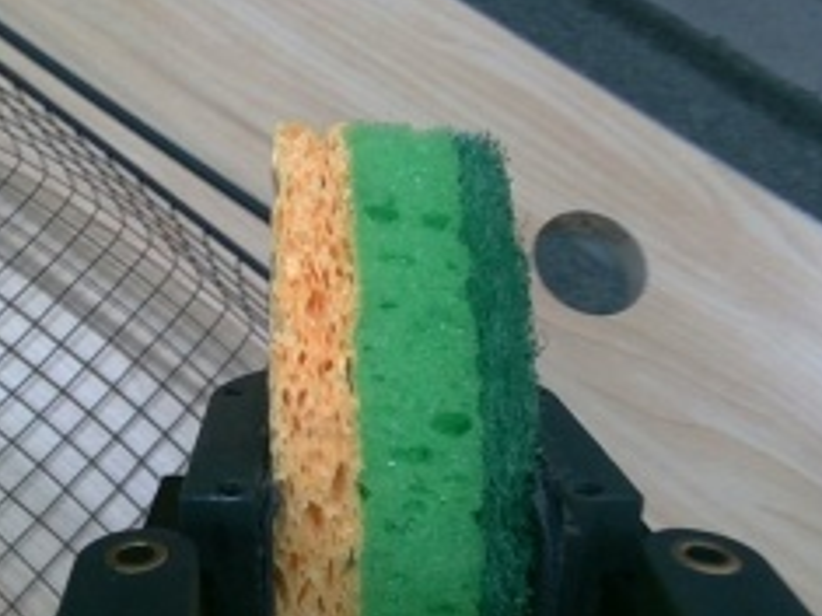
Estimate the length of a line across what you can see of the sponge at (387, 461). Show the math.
Real span ≈ 2.6 cm
Edge pixels: (273, 461), (532, 463)
Apparent span = √((532 - 273)² + (463 - 461)²) = 259 px
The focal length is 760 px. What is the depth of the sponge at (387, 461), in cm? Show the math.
Depth = focal length · real span / apparent span = 760 · 2.6 / 259 = 7.6 cm
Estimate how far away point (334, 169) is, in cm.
8.5
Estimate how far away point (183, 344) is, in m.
0.286
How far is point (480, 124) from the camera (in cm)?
33.7
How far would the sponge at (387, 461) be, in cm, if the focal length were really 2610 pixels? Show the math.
Depth = focal length · real span / apparent span = 2610 · 2.6 / 259 = 26.2 cm
